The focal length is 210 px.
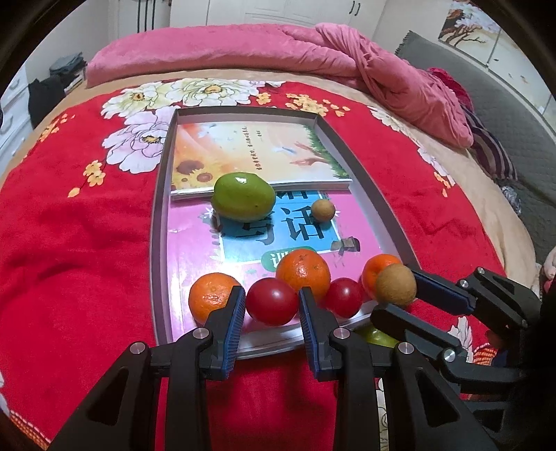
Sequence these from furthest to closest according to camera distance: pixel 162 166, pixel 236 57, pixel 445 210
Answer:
pixel 236 57
pixel 445 210
pixel 162 166

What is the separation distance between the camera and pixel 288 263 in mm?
147

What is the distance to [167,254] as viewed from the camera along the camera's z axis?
0.529ft

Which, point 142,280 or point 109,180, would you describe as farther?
point 109,180

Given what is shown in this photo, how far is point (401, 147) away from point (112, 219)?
47.6cm

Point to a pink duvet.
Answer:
[278, 45]

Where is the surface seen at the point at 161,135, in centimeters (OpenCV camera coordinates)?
(-15.4, -14.0, 24.0)

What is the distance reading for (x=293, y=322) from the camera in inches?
6.03

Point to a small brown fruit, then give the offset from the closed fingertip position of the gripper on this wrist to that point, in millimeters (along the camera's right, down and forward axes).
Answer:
(323,210), offset (47, -60, 68)

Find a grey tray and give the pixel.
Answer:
(157, 222)

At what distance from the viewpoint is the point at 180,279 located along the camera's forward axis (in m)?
0.153

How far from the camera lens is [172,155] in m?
0.206

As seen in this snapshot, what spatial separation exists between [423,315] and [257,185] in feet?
0.695

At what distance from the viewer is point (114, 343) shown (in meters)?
0.113

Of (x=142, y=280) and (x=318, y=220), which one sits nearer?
(x=142, y=280)

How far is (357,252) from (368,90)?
2.284ft

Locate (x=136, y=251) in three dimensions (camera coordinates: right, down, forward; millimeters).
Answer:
(-118, 12, 158)

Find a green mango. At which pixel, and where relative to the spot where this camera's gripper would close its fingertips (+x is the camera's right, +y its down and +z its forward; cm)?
[243,197], offset (-2.4, -6.6, 3.4)

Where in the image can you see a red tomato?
(271, 301)

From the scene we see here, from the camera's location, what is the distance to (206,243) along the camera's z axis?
0.573 feet

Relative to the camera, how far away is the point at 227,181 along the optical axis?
0.163 meters

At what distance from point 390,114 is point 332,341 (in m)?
0.687
